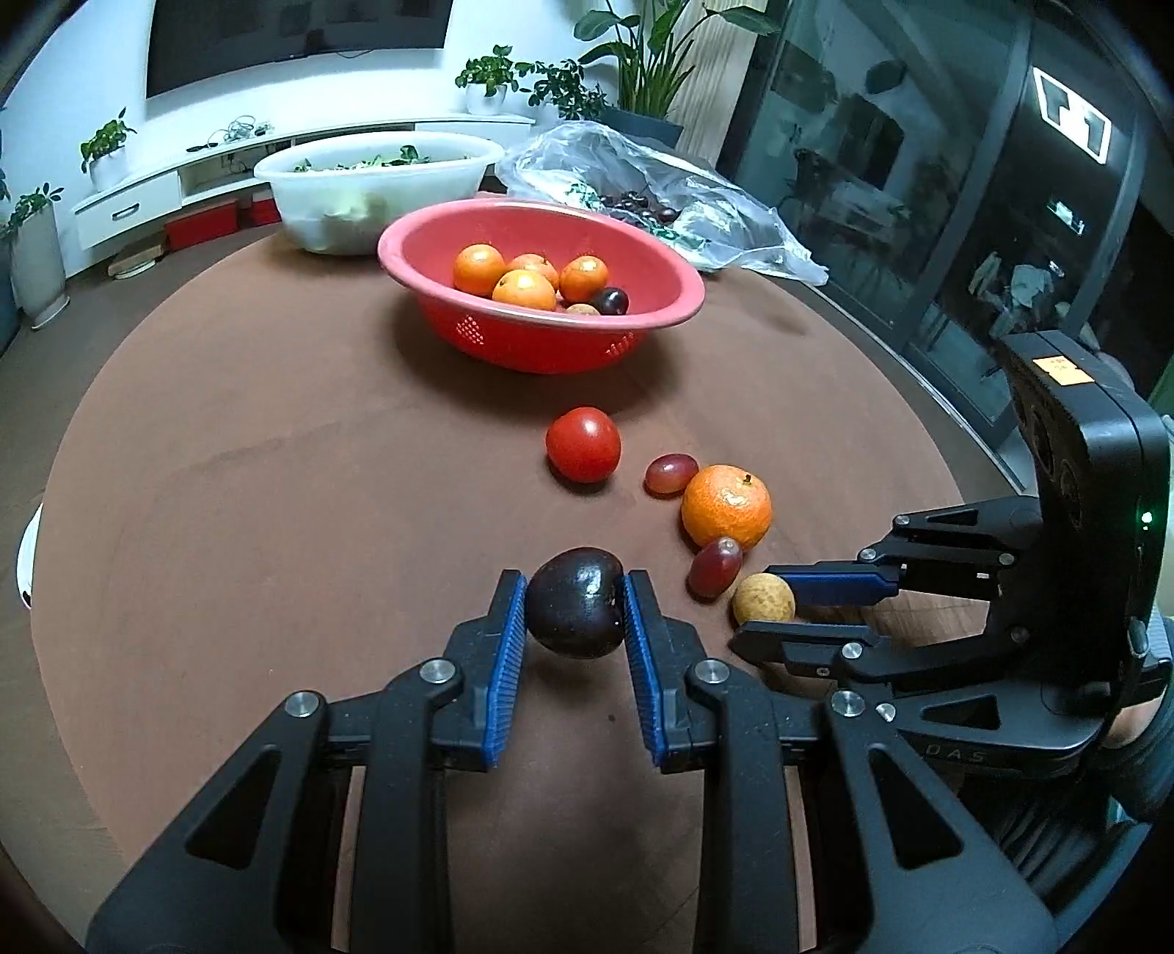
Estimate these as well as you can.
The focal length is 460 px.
Prompt: In a depth visualization where nearer surfaces are drawn brighter, which would appear brighter, the dark plum or the orange at [727, 507]?
Response: the dark plum

Prompt: Working up from the photo's lower edge, would the tomato at [584, 445] be met later than the dark plum?
Response: yes

